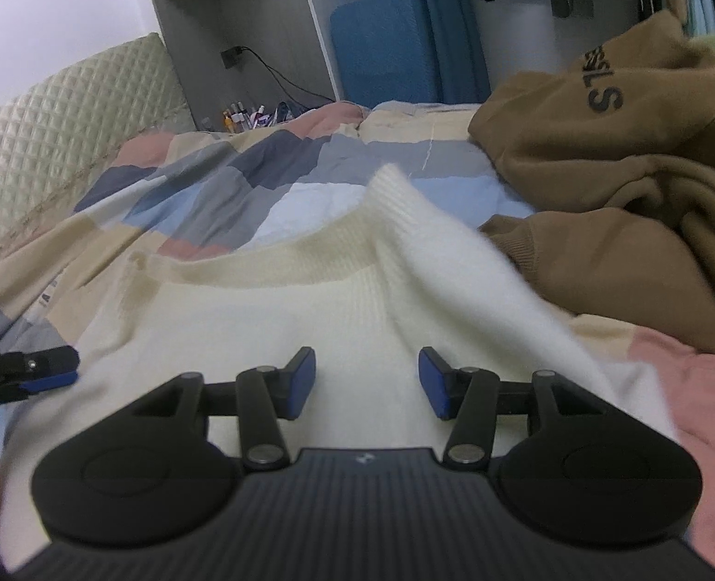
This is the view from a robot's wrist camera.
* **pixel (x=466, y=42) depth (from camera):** 150.7 centimeters.
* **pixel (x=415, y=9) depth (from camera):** 94.3 centimeters.
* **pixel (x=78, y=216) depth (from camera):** 45.3 centimeters.
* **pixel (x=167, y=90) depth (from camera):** 93.6 centimeters.
